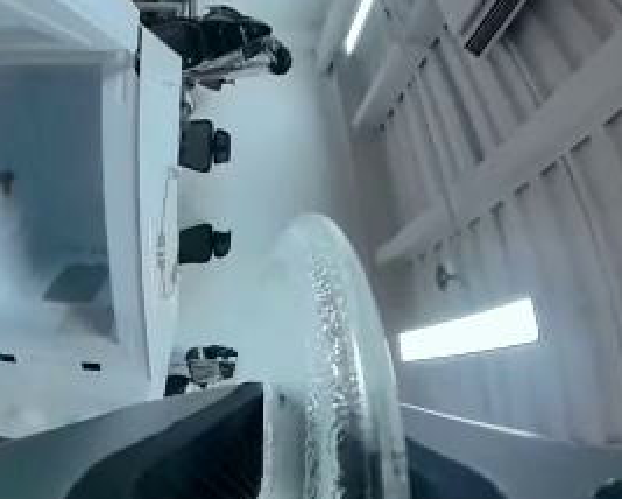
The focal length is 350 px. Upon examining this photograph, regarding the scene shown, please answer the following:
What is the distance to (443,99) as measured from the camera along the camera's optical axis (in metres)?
2.899

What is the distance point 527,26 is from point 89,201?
8.981 ft

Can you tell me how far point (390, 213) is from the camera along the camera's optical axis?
3816 millimetres

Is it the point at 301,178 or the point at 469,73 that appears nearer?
the point at 469,73

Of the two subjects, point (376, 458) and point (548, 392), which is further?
point (548, 392)

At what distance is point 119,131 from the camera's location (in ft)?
0.827

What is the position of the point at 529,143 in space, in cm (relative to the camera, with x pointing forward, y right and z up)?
(178.1, 124.3, 57.2)

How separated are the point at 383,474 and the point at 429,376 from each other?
11.110 ft

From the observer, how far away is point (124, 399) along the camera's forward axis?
1.066 ft

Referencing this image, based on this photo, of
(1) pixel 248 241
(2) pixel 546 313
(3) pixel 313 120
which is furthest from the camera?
(3) pixel 313 120

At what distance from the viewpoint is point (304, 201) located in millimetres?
3625

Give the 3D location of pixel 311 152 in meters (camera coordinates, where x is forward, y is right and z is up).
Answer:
(3.853, 0.009, 1.086)

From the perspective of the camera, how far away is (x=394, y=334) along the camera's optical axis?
3.345 metres

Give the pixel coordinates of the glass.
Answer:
[331, 320]

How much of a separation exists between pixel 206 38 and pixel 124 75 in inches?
76.84

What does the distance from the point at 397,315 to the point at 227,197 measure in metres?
2.048

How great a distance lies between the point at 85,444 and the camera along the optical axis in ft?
0.213

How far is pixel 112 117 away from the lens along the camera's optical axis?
0.246 metres
